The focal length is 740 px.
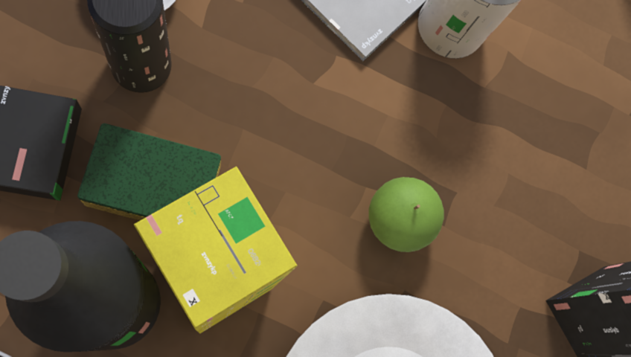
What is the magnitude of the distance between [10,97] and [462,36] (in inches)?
15.23

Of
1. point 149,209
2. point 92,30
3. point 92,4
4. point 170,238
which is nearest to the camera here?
point 170,238

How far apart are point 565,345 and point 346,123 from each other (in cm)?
27.8

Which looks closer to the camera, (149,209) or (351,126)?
(149,209)

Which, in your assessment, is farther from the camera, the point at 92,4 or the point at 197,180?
the point at 197,180

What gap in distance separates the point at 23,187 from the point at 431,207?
331mm

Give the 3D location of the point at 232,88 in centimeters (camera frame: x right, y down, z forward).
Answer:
(-7.5, -8.1, 66.3)

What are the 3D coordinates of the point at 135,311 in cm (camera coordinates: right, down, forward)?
(-10.8, 8.0, 44.2)

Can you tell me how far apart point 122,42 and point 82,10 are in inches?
5.79

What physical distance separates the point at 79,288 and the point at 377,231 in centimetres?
30.0

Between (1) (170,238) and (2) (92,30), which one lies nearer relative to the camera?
(1) (170,238)

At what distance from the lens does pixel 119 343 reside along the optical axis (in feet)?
1.66

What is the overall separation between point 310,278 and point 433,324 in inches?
4.41

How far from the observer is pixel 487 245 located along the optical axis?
2.178 feet

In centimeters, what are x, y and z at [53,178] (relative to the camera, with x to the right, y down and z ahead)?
(-21.2, 0.0, 59.6)

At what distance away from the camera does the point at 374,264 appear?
646 millimetres

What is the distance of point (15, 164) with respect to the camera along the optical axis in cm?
59.4

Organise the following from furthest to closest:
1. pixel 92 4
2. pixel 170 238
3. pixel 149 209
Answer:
pixel 149 209, pixel 92 4, pixel 170 238

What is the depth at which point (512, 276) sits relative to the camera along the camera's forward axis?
26.02 inches

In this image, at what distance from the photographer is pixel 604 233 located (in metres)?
0.68

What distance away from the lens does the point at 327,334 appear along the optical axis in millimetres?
614

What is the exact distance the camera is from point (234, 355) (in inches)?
24.13

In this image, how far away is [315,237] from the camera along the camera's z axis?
64.4 cm
